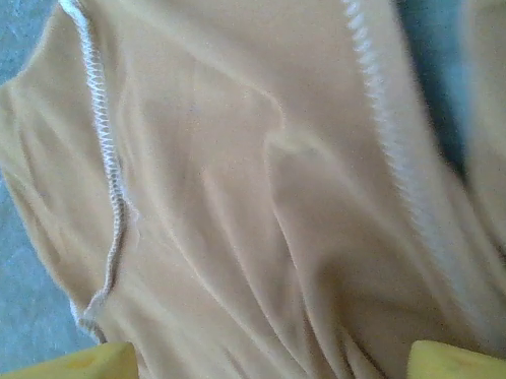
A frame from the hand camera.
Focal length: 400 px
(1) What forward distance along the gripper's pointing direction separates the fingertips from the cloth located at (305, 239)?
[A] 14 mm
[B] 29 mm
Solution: [B]
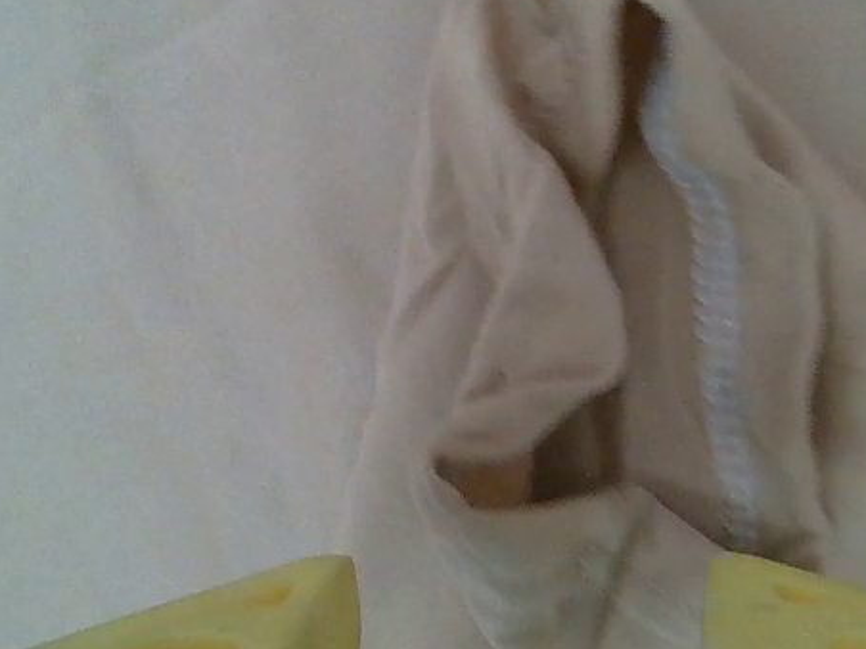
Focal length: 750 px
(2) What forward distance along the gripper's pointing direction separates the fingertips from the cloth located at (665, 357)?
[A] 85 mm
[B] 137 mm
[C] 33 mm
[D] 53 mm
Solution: [C]
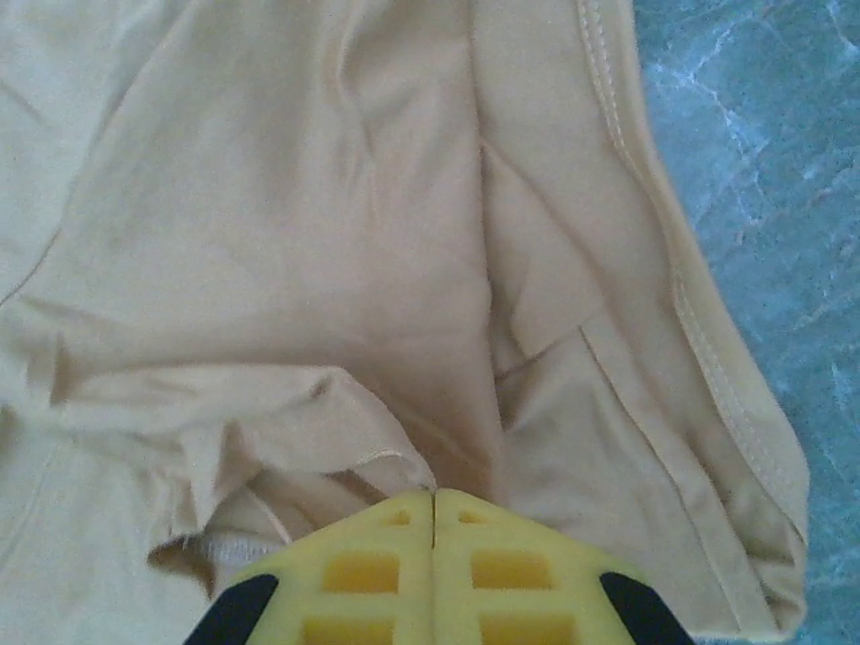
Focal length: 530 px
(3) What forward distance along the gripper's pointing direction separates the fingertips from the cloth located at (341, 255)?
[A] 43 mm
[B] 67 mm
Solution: [B]
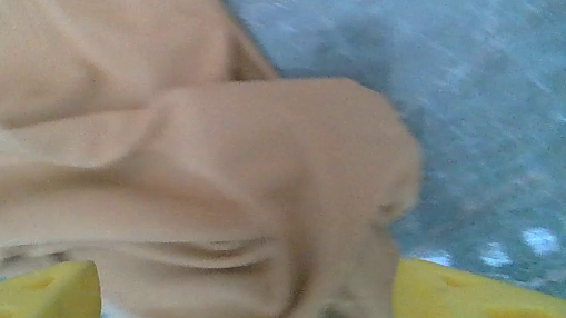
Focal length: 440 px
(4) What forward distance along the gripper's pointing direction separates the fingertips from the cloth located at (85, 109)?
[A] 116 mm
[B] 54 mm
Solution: [A]
